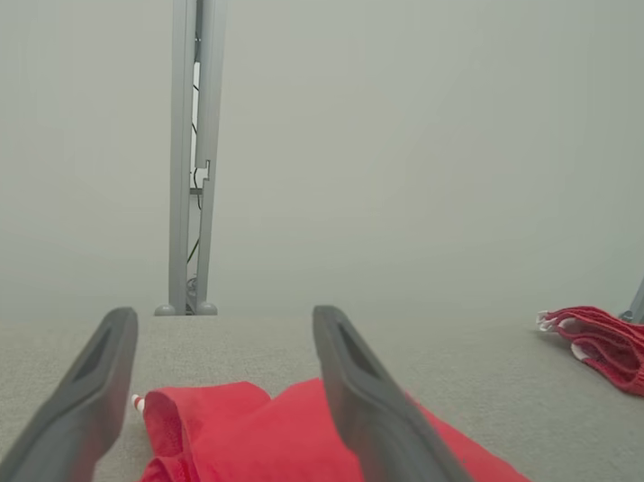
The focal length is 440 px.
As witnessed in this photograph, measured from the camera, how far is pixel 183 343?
403 millimetres

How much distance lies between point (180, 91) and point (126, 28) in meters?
0.11

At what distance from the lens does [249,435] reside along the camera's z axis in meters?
0.21

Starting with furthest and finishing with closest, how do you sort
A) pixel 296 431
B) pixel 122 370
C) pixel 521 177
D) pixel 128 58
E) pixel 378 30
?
pixel 521 177 > pixel 378 30 > pixel 128 58 > pixel 296 431 > pixel 122 370

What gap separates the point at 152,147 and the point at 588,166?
0.80 meters

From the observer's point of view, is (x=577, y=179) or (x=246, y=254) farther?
(x=577, y=179)

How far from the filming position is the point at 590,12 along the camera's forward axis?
0.85 m

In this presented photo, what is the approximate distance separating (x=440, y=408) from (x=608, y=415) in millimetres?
151

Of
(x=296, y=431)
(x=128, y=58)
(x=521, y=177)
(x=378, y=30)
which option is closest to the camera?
(x=296, y=431)

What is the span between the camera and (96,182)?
64.9 cm

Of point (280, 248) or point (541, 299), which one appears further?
point (541, 299)

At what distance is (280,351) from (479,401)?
17.2 centimetres

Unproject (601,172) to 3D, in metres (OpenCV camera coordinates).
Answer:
(0.521, -0.126, 0.957)

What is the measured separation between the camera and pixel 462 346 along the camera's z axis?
48.4 cm

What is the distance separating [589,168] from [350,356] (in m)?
1.00

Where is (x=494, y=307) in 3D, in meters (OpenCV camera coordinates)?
(0.349, 0.140, 0.983)

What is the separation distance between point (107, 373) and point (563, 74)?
3.153 ft

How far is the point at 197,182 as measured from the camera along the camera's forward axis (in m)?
0.72

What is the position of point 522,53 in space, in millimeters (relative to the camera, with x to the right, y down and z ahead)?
(325, -308, 832)

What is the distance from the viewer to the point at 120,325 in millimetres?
85

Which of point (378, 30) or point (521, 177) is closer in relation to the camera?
point (378, 30)

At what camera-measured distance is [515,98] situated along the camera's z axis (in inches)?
33.63

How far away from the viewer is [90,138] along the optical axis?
24.78 inches
